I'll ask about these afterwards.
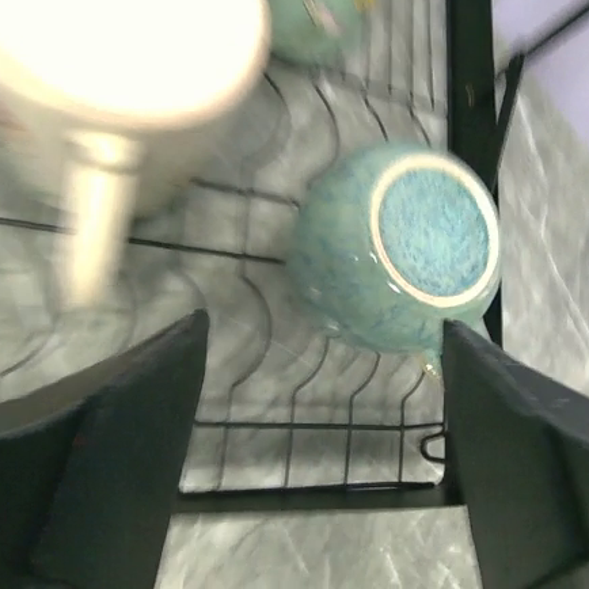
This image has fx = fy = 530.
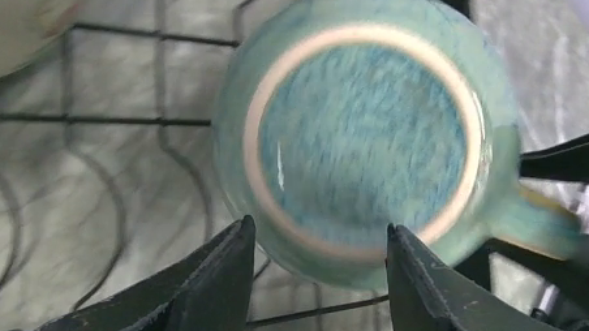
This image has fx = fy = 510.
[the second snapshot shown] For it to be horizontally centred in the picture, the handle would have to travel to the left.
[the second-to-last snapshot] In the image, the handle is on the left.
